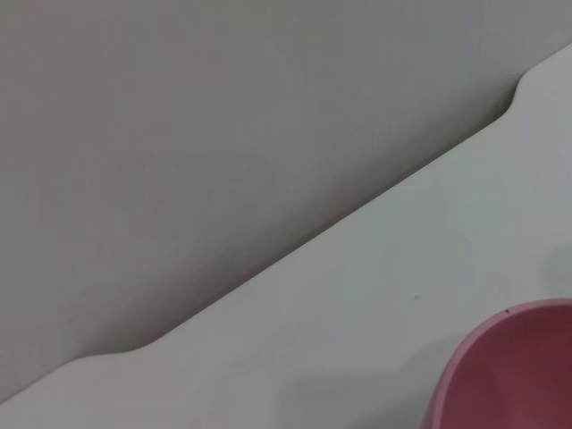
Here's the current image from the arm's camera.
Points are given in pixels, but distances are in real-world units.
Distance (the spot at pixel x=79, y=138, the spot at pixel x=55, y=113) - 1.8 centimetres
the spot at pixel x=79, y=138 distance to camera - 27.1 centimetres
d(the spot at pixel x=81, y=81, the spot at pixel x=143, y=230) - 10.5 centimetres
